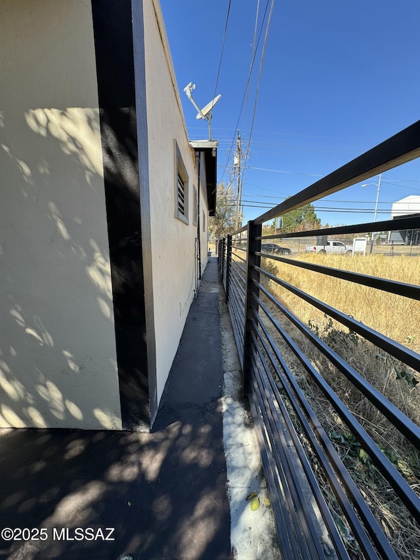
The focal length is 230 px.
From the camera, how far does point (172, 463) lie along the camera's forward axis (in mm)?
1522

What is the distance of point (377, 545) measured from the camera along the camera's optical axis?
53 centimetres

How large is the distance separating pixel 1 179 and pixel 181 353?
7.92ft

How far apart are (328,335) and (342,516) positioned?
193 centimetres

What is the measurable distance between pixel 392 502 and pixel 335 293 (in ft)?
9.63

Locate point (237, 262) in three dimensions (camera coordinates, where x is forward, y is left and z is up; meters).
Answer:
(4.18, -0.50, 0.31)

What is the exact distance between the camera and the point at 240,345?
267 centimetres

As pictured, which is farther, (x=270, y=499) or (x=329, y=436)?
(x=329, y=436)

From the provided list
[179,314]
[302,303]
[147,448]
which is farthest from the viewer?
[302,303]

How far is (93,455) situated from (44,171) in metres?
1.88

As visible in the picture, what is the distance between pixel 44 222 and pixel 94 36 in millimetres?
1107

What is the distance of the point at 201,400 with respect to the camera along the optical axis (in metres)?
2.13

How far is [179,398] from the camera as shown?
217cm

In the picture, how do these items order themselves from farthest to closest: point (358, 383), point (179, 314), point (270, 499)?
point (179, 314)
point (270, 499)
point (358, 383)

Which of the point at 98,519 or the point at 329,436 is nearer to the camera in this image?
the point at 98,519

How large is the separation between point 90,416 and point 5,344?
787mm

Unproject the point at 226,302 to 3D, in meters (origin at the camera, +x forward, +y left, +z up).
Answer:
(5.59, -0.39, -0.54)

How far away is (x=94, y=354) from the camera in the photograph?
1.64 m

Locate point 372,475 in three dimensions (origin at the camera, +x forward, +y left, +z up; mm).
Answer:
(1426, -1002, -1207)

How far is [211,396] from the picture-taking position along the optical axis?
2.20 m

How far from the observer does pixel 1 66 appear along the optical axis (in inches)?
53.6

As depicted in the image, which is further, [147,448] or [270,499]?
[147,448]

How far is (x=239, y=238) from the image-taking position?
407 centimetres
